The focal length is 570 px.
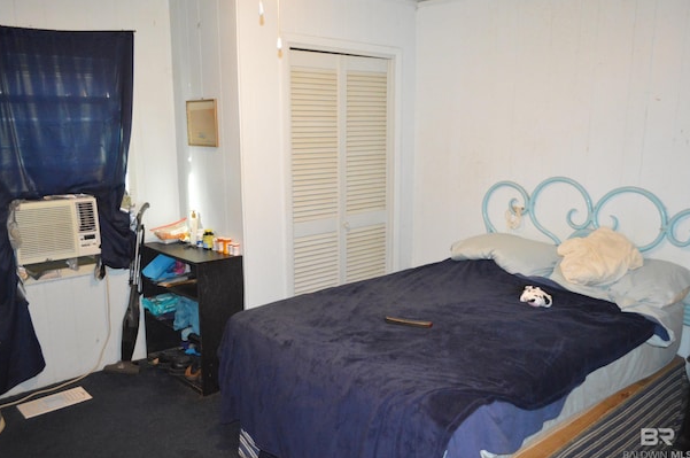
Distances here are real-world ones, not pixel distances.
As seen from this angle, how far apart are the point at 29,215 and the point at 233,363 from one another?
161cm

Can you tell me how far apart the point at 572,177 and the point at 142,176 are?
111 inches

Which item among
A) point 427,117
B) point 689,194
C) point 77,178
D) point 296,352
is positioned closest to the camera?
point 296,352

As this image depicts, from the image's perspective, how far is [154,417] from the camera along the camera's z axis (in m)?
3.26

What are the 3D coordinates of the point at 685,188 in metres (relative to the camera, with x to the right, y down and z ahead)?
(1.82, -0.21, 3.02)

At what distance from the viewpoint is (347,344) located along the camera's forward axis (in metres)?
2.47

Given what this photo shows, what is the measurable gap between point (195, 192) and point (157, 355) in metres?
1.18

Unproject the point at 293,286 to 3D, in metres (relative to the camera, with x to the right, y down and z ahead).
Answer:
(-0.35, 0.38, 3.80)

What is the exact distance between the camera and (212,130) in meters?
3.61

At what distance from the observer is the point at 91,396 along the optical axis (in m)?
3.49

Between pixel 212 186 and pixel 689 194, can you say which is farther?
pixel 212 186

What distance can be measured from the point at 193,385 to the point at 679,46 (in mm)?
3377

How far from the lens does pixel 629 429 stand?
2.59 metres

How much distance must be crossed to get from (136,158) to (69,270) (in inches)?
33.2

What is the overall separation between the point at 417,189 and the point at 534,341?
7.02 feet

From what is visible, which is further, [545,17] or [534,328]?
[545,17]

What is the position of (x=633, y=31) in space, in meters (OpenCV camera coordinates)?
(1.60, -1.09, 3.15)

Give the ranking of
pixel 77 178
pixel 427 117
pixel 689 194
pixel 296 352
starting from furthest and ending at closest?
1. pixel 427 117
2. pixel 77 178
3. pixel 689 194
4. pixel 296 352

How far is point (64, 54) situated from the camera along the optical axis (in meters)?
3.44

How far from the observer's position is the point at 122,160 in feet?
12.2

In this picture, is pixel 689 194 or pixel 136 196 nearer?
pixel 689 194

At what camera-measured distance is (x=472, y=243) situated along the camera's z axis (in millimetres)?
3714

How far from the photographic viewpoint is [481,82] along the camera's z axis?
12.9 ft
